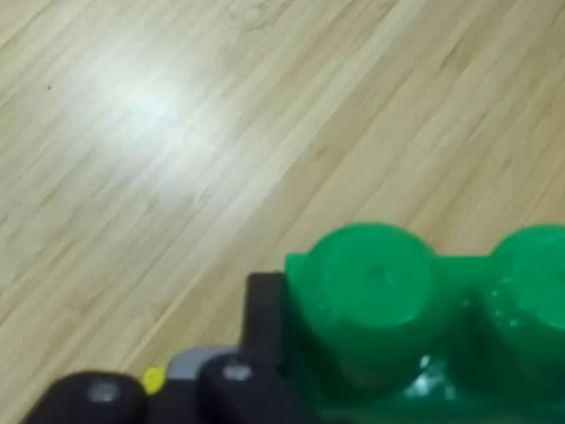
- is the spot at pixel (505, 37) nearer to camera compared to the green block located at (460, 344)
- No
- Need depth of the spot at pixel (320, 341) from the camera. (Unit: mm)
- Along the camera's viewing axis, the spot at pixel (320, 341) is 136 millimetres out.
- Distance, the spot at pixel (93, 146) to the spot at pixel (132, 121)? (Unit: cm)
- Between the spot at pixel (93, 146) and the spot at pixel (132, 121), the distance is 1.6 centimetres.
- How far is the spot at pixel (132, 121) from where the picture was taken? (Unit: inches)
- The camera is separated from the spot at pixel (132, 121) by 11.6 inches.
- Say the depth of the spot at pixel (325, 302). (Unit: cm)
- The spot at pixel (325, 302) is at a depth of 13.4 centimetres.
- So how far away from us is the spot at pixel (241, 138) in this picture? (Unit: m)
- In this image, the depth of the spot at pixel (241, 138) is roughly 0.288 metres.
